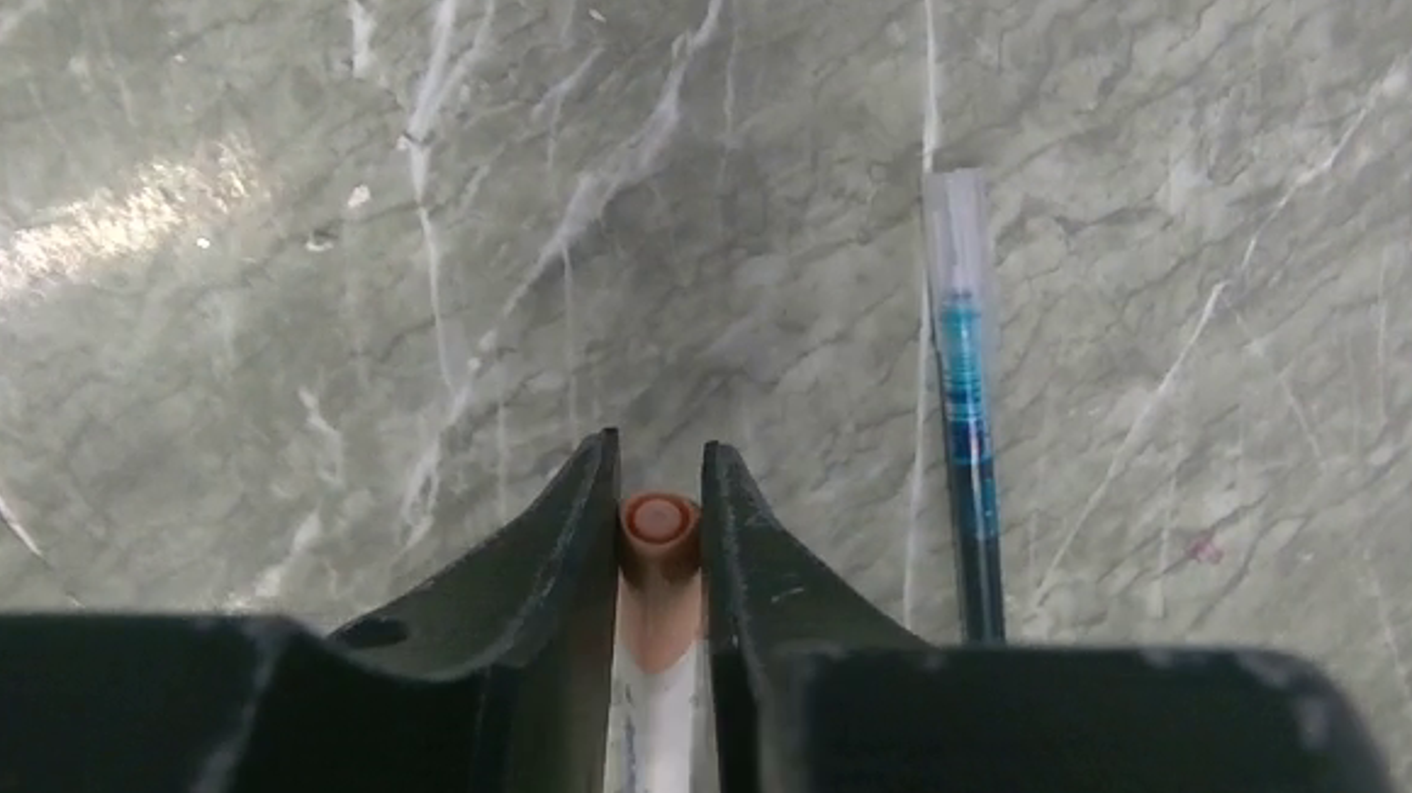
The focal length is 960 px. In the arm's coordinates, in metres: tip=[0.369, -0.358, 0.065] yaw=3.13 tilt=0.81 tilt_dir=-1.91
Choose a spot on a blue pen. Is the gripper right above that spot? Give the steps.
Blue pen: at (955, 195)
Spot straight below the gripper: (601, 406)
Offset right in the image: about 0.075 m
Offset up in the image: about 0.043 m
Image right, in the arm's axes = (cos(yaw), sin(yaw)) = (cos(3.13), sin(3.13)) = (-1.000, 0.012)
Image up, in the arm's axes = (-sin(yaw), cos(yaw)) = (-0.012, -1.000)
Move = offset right * image right + offset up * image up = 0.075 * (-1.000, 0.012) + 0.043 * (-0.012, -1.000) = (-0.076, -0.042) m
New position = tip + move = (0.369, -0.358) + (-0.076, -0.042) = (0.293, -0.400) m
Length of the move = sqrt((-0.076)^2 + (-0.042)^2) = 0.087 m
Lined up (within 0.02 m)? 0.087 >= 0.02, so no
